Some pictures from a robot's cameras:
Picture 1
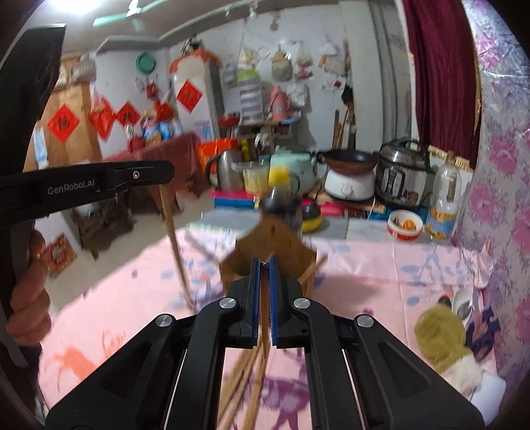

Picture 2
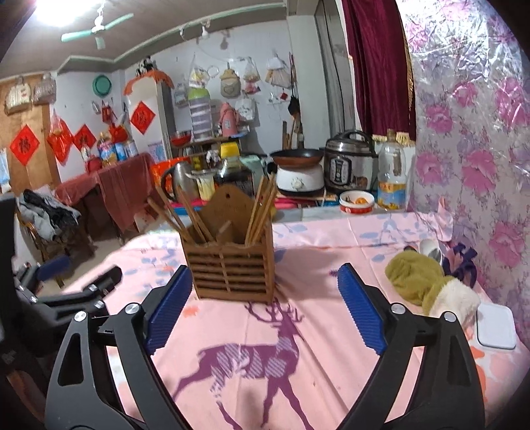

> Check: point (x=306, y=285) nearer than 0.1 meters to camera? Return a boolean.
false
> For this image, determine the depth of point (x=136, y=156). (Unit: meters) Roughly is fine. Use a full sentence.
Point (x=136, y=156) appears at a camera distance of 1.7 meters.
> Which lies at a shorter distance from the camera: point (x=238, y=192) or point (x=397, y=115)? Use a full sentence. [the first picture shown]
When point (x=238, y=192) and point (x=397, y=115) are compared by distance to the camera, the closer is point (x=238, y=192).
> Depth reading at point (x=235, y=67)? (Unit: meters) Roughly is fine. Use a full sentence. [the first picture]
Seen from the camera, point (x=235, y=67) lies at a depth of 2.0 meters.
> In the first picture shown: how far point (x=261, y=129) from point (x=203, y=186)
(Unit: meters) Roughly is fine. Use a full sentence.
The estimated distance from point (x=203, y=186) to point (x=261, y=129) is 0.9 meters.
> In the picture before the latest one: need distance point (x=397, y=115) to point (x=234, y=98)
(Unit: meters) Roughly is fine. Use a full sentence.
The actual distance between point (x=397, y=115) and point (x=234, y=98) is close to 1.9 meters.
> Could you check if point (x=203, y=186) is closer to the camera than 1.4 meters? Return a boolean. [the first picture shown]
false
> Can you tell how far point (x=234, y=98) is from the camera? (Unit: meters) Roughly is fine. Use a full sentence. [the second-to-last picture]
The distance between the lens and point (x=234, y=98) is 2.3 meters.
